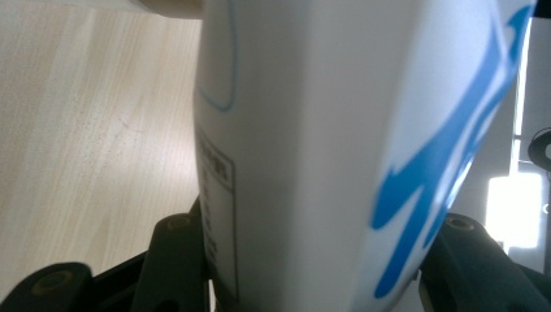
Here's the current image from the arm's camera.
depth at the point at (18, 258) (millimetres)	127
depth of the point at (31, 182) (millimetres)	127
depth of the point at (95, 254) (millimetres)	177
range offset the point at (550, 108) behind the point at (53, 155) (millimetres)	1048
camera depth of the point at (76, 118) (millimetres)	145
